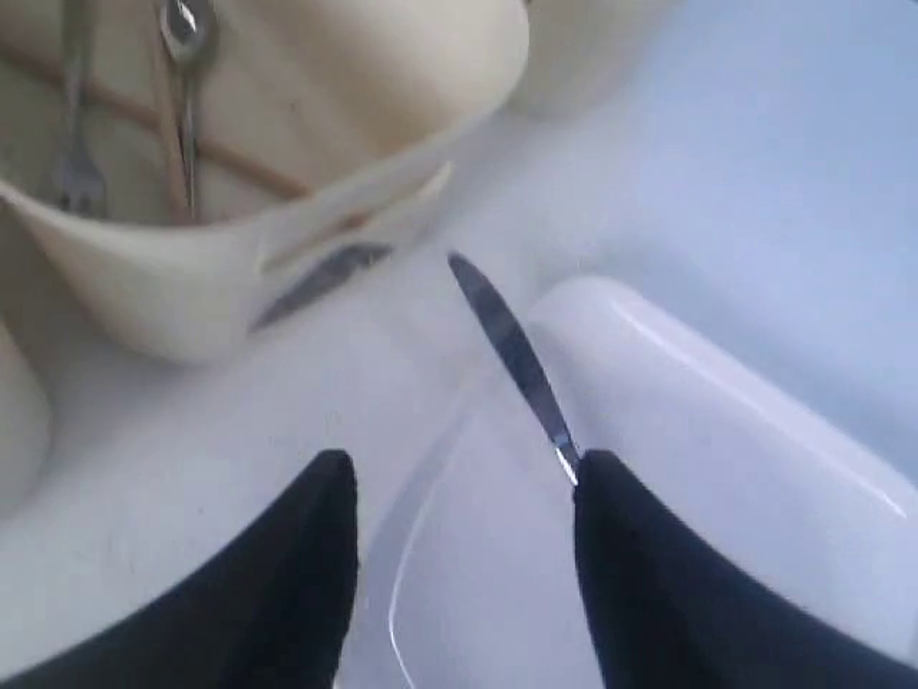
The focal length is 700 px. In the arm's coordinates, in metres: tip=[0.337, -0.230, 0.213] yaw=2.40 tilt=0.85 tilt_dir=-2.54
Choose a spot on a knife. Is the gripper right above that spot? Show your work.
Knife: at (505, 352)
Where the gripper would land: (344, 596)
Gap right in the image ≈ 0.069 m
Gap up in the image ≈ 0.111 m
Image right, in the arm's axes = (cos(yaw), sin(yaw)) = (cos(2.40), sin(2.40)) = (-0.737, 0.675)
Image up, in the arm's axes = (-sin(yaw), cos(yaw)) = (-0.675, -0.737)
Move = gap right × image right + gap up × image up = 0.069 × (-0.737, 0.675) + 0.111 × (-0.675, -0.737) = (-0.126, -0.035) m
Goal = tip + move = (0.337, -0.230) + (-0.126, -0.035) = (0.211, -0.265) m
Length of the move = √((-0.126)² + (-0.035)²) = 0.131 m
Lined up (within 0.02 m)? 0.131 ≥ 0.02, so no
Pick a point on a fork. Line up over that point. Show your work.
Fork: at (79, 164)
Where the gripper would land: (344, 596)
Gap right in the image ≈ -0.135 m
Gap up in the image ≈ 0.183 m
Image right, in the arm's axes = (cos(yaw), sin(yaw)) = (cos(2.40), sin(2.40)) = (-0.737, 0.675)
Image up, in the arm's axes = (-sin(yaw), cos(yaw)) = (-0.675, -0.737)
Move = gap right × image right + gap up × image up = -0.135 × (-0.737, 0.675) + 0.183 × (-0.675, -0.737) = (-0.024, -0.226) m
Goal = tip + move = (0.337, -0.230) + (-0.024, -0.226) = (0.313, -0.456) m
Length of the move = √((-0.024)² + (-0.226)²) = 0.227 m
Lined up before the move (within 0.02 m)? 0.227 ≥ 0.02, so no
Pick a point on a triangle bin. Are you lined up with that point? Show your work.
Triangle bin: at (188, 294)
Where the gripper would land: (344, 596)
Gap right in the image ≈ -0.063 m
Gap up in the image ≈ 0.075 m
Image right, in the arm's axes = (cos(yaw), sin(yaw)) = (cos(2.40), sin(2.40)) = (-0.737, 0.675)
Image up, in the arm's axes = (-sin(yaw), cos(yaw)) = (-0.675, -0.737)
Move = gap right × image right + gap up × image up = -0.063 × (-0.737, 0.675) + 0.075 × (-0.675, -0.737) = (-0.004, -0.098) m
Goal = tip + move = (0.337, -0.230) + (-0.004, -0.098) = (0.333, -0.328) m
Length of the move = √((-0.004)² + (-0.098)²) = 0.098 m
Lined up (within 0.02 m)? 0.098 ≥ 0.02, so no
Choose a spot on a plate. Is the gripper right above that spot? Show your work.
Plate: at (746, 432)
Where the gripper would land: (344, 596)
Gap right in the image ≈ 0.194 m
Gap up in the image ≈ 0.080 m
Image right, in the arm's axes = (cos(yaw), sin(yaw)) = (cos(2.40), sin(2.40)) = (-0.737, 0.675)
Image up, in the arm's axes = (-sin(yaw), cos(yaw)) = (-0.675, -0.737)
Move = gap right × image right + gap up × image up = 0.194 × (-0.737, 0.675) + 0.080 × (-0.675, -0.737) = (-0.197, 0.072) m
Goal = tip + move = (0.337, -0.230) + (-0.197, 0.072) = (0.140, -0.158) m
Length of the move = √((-0.197)² + 0.072²) = 0.210 m
Lined up (within 0.02 m)? 0.210 ≥ 0.02, so no
